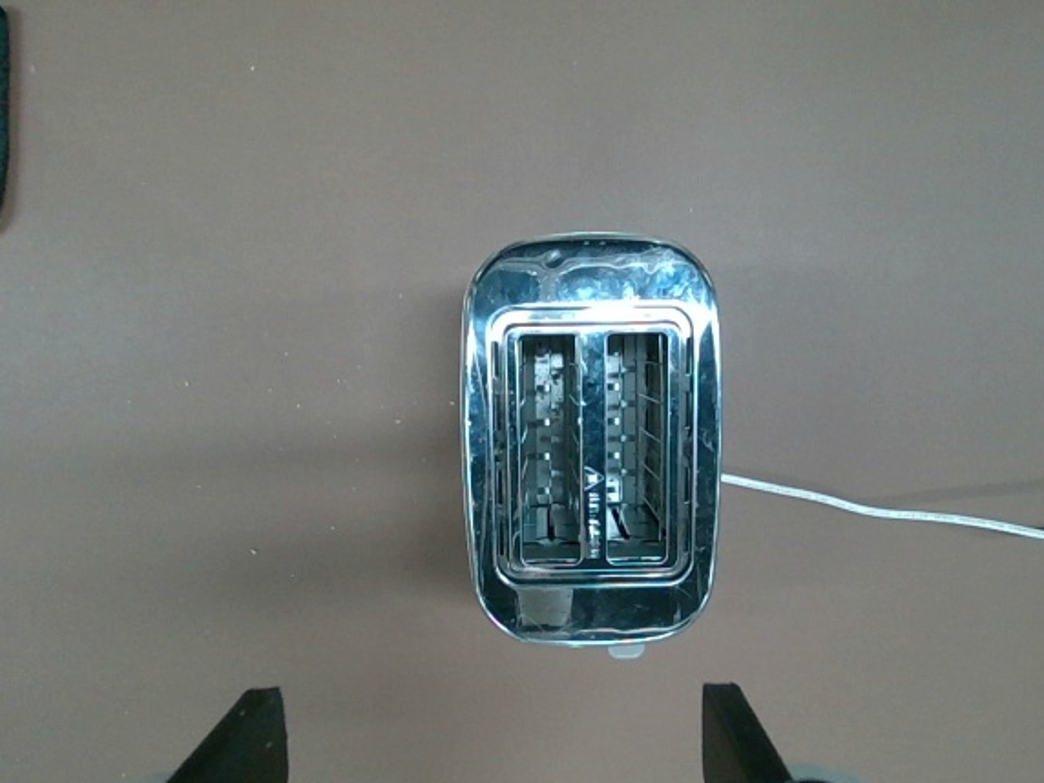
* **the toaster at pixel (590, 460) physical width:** 155 mm
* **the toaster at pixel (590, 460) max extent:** 247 mm
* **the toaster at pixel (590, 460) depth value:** 424 mm
